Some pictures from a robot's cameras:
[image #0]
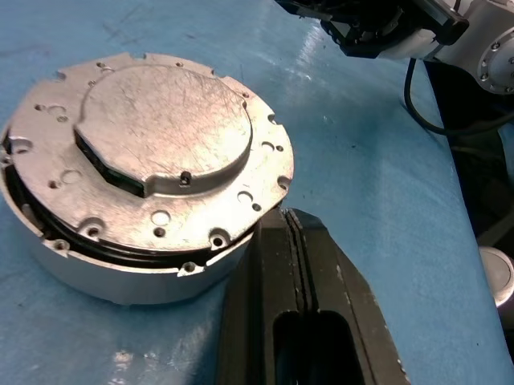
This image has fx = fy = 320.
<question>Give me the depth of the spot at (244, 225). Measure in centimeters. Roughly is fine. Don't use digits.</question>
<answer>nine centimetres</answer>
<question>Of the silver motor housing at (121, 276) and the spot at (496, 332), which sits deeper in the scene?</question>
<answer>the spot at (496, 332)</answer>
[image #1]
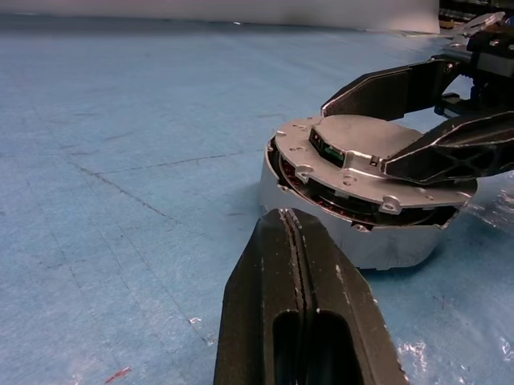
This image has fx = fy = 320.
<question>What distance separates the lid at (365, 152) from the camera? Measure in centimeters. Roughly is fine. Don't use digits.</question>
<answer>thirteen centimetres</answer>
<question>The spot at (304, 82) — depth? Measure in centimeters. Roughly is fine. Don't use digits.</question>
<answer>thirty-seven centimetres</answer>
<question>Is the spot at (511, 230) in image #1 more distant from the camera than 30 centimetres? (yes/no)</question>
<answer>no</answer>
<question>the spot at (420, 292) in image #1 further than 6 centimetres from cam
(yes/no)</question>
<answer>yes</answer>
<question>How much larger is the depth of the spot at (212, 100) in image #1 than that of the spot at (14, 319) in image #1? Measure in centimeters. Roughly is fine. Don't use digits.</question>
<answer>eighteen centimetres</answer>
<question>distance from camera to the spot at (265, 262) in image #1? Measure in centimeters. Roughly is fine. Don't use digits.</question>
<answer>seven centimetres</answer>
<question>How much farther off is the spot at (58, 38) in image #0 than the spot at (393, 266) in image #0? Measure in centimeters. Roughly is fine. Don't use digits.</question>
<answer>four centimetres</answer>
